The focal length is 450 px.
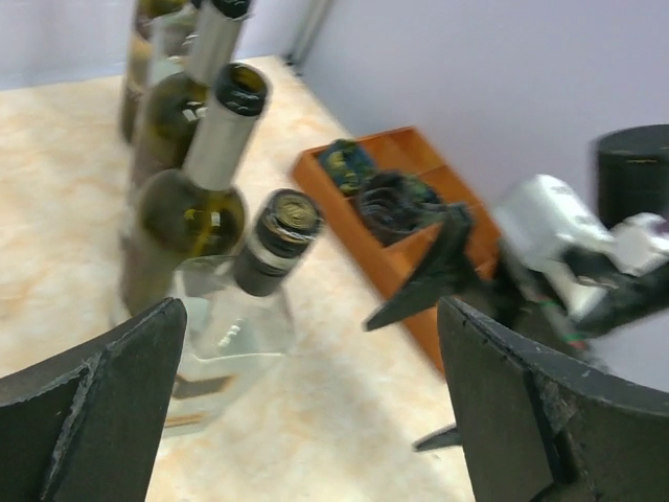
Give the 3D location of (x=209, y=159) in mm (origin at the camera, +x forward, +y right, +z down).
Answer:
(243, -68, -50)

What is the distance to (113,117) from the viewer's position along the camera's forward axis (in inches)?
21.45

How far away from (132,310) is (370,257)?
315mm

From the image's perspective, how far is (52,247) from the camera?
16.59 inches

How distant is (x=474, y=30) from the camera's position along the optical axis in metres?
0.656

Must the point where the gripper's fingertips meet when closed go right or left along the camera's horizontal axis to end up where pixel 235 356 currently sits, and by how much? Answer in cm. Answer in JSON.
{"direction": "left", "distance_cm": 4.6}

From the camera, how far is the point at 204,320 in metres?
0.247

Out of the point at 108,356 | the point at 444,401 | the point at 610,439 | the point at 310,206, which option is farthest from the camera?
the point at 444,401

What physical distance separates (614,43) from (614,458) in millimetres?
646

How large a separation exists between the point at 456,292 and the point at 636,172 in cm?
13.9

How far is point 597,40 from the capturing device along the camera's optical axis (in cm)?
57.1

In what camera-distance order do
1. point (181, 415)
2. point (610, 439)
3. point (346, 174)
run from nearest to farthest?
point (610, 439)
point (181, 415)
point (346, 174)

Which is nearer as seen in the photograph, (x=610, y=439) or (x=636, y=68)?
(x=610, y=439)

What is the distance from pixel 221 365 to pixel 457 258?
0.172 m

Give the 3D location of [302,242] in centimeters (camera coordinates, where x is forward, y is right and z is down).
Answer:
(19.8, -1.4, -0.4)

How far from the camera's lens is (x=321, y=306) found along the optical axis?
0.533 metres

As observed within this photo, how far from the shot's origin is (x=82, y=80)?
0.555m

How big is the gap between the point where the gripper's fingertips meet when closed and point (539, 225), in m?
0.130

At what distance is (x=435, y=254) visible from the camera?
314mm

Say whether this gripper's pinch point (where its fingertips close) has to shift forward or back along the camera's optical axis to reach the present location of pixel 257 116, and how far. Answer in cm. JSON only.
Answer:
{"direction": "forward", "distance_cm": 7.6}

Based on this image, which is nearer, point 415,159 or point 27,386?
point 27,386

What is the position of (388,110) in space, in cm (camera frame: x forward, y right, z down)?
(78.9, 9.3, -24.4)

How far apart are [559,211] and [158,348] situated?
0.604ft

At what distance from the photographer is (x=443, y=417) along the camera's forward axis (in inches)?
20.72

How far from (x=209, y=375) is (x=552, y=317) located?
7.65 inches

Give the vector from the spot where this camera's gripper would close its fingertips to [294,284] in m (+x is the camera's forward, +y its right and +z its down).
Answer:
(0.383, -0.040, 0.021)

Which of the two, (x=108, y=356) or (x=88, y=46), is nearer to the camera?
(x=108, y=356)
